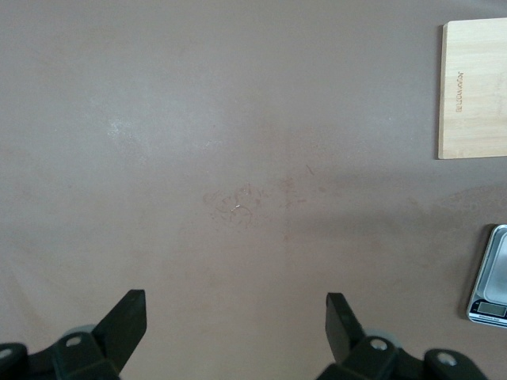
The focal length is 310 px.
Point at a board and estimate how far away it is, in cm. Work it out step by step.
Position in the image: (472, 126)
Edge pixels: (472, 20), (472, 157)
Size in the image = 157 - 20 = 137 px
True size: about 23.9 cm
Depth = focal length * true size / size in the image = 310 * 23.9 / 137 = 54.1 cm
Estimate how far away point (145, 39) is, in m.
0.553
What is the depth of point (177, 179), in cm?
59.0
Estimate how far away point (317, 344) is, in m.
0.640
